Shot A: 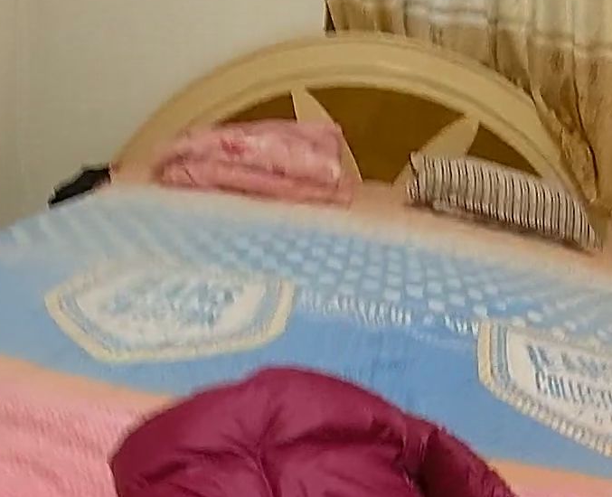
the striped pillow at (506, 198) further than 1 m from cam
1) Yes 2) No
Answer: 1) Yes
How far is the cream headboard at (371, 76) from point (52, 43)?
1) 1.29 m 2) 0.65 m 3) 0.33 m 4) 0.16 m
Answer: 1) 1.29 m
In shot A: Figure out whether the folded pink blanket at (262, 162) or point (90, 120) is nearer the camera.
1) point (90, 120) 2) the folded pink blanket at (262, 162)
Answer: 2) the folded pink blanket at (262, 162)
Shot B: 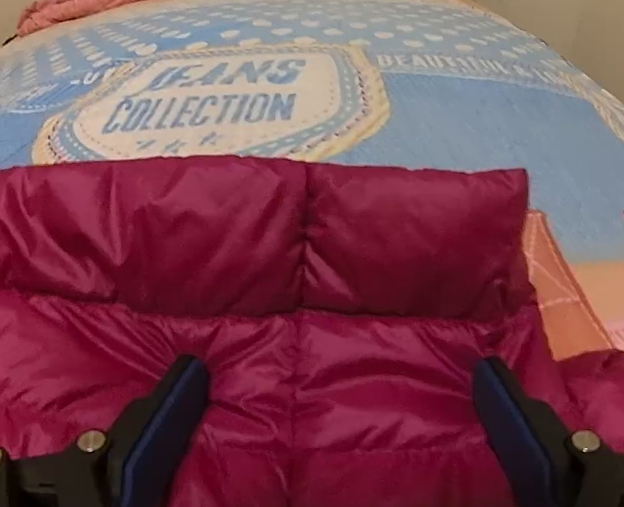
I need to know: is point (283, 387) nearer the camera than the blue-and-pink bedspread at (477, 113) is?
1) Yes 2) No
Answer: 1) Yes
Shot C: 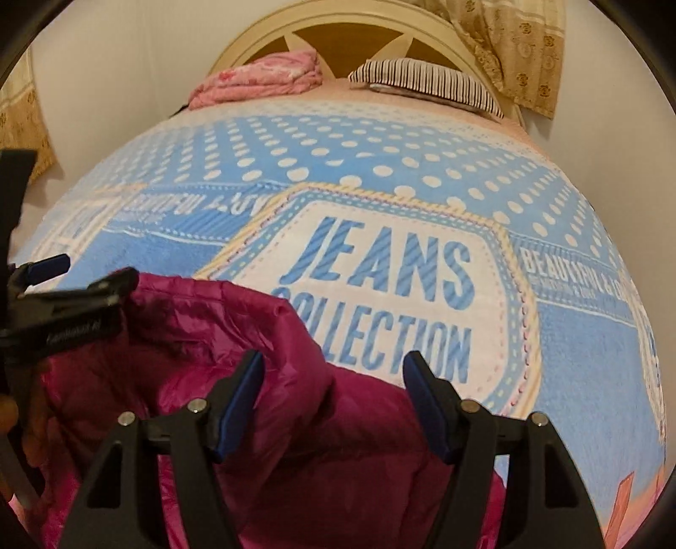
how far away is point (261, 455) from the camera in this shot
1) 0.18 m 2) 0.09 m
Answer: 2) 0.09 m
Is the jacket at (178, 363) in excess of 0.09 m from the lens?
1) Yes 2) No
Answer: 1) Yes
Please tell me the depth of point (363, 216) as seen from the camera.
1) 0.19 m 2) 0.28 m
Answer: 2) 0.28 m
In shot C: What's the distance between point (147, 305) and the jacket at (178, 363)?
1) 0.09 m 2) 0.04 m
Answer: 2) 0.04 m
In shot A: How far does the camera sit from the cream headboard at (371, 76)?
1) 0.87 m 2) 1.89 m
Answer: 2) 1.89 m
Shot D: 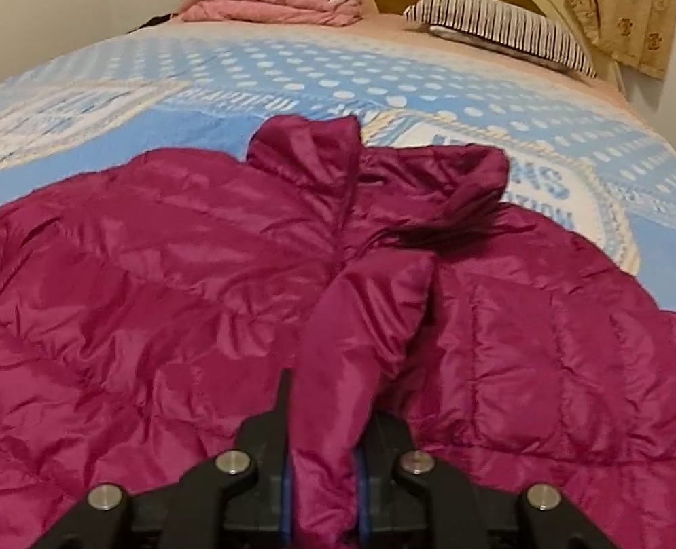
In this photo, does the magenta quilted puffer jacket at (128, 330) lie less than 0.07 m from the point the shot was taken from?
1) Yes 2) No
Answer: 2) No
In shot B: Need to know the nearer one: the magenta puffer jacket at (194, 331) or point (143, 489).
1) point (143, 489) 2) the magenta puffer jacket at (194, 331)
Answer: 1) point (143, 489)
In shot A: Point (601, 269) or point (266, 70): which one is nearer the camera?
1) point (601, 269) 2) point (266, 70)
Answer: 1) point (601, 269)
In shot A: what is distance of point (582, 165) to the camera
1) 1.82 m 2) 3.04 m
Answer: 1) 1.82 m
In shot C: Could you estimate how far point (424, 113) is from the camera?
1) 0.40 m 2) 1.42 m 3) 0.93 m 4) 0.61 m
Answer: 4) 0.61 m
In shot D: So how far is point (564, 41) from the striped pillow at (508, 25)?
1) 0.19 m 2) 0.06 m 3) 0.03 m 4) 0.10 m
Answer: 1) 0.19 m
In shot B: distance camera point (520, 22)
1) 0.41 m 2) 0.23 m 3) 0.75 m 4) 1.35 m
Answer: 4) 1.35 m
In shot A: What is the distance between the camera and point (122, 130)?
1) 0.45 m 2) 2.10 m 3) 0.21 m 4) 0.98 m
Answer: 2) 2.10 m
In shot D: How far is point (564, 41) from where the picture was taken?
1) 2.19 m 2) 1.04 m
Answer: 2) 1.04 m
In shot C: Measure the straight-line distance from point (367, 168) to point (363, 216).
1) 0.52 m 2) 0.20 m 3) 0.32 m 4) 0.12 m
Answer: 4) 0.12 m
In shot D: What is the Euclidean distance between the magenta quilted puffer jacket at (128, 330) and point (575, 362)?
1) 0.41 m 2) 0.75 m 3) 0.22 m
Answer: 3) 0.22 m
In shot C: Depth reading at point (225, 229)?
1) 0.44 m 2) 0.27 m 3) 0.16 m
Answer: 2) 0.27 m
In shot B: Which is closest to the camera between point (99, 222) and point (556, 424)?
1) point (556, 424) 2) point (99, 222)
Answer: 1) point (556, 424)
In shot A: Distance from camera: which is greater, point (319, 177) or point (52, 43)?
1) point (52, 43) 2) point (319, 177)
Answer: 1) point (52, 43)
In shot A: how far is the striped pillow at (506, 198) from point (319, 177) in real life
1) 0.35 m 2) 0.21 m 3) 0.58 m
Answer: 3) 0.58 m
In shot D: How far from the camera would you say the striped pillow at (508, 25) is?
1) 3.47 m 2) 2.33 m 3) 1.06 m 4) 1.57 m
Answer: 3) 1.06 m
